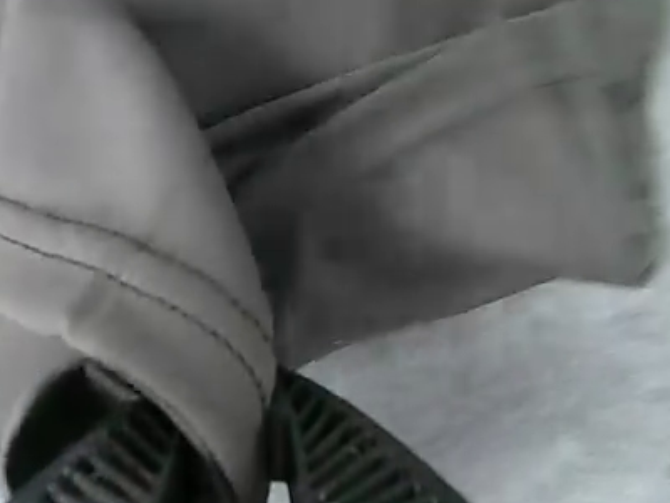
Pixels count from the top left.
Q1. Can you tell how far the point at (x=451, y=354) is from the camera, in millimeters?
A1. Maybe 232 mm.

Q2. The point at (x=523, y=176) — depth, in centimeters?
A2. Maybe 20.6 cm.

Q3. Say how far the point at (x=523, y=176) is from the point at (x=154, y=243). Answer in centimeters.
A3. Best guess: 11.8 cm.

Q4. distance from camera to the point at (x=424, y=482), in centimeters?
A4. About 9.6 cm from the camera.

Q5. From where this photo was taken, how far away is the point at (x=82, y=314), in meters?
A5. Estimated at 0.112 m.

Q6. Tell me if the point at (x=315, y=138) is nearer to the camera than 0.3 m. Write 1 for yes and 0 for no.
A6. 1

